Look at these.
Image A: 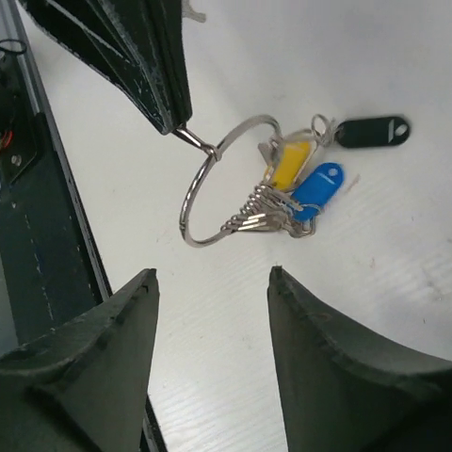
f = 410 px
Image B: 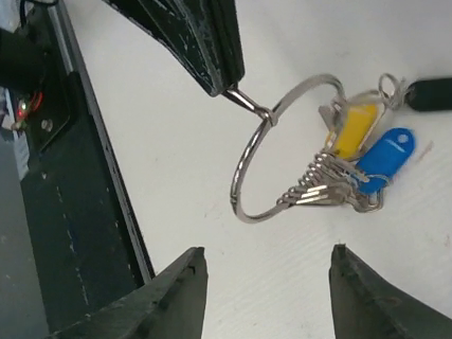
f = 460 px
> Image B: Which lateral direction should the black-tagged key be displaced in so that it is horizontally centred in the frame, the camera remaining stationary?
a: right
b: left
b
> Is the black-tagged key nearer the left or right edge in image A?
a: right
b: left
a
